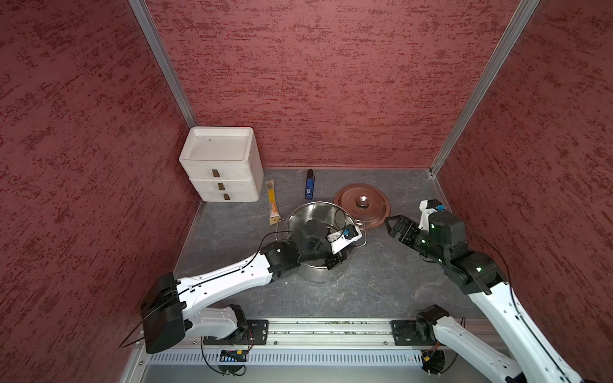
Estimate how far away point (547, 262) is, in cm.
66.8
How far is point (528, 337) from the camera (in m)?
0.405
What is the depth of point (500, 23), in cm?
76.6
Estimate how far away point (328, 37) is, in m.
0.787
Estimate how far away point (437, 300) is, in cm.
82.6
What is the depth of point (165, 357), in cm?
71.1
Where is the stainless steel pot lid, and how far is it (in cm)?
(368, 203), 106.8 cm
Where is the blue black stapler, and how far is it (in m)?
(310, 178), 1.133 m
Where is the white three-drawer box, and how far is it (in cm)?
(221, 163), 91.4 cm
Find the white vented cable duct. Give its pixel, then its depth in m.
(200, 356), 0.710 m
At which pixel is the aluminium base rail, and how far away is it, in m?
(284, 334), 0.765 m
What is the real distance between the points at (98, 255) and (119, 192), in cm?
17.6
